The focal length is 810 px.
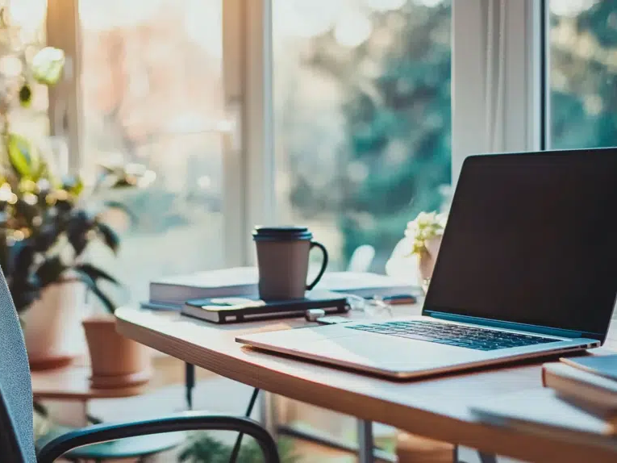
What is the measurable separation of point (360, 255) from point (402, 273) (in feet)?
1.18

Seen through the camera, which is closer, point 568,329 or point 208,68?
point 568,329

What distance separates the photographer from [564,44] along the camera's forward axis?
1491mm

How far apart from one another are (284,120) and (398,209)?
53cm

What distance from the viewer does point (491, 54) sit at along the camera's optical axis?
158 centimetres

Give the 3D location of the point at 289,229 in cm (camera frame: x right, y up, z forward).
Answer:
(-3, 0, 128)

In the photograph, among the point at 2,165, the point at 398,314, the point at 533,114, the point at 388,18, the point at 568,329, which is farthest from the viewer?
the point at 2,165

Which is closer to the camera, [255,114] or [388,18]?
[388,18]

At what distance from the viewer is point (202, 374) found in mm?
2348

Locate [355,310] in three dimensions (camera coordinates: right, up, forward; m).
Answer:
(0.08, -0.13, 1.29)

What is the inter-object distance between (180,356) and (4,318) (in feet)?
1.02

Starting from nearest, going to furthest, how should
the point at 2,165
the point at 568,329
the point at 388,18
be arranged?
1. the point at 568,329
2. the point at 388,18
3. the point at 2,165

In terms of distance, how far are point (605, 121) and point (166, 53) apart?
1.37 m

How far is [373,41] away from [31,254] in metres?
1.02

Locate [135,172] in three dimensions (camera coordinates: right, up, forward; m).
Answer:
(-0.47, 0.16, 2.21)

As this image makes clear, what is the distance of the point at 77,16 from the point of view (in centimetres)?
234

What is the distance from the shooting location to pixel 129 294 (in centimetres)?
240

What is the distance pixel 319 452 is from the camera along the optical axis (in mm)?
2222

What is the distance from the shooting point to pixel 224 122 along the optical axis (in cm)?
237

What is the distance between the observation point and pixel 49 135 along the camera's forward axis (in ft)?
7.80

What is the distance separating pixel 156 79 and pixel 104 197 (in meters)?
0.38

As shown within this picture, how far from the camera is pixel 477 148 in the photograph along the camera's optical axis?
163 centimetres

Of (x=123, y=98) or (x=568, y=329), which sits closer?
(x=568, y=329)
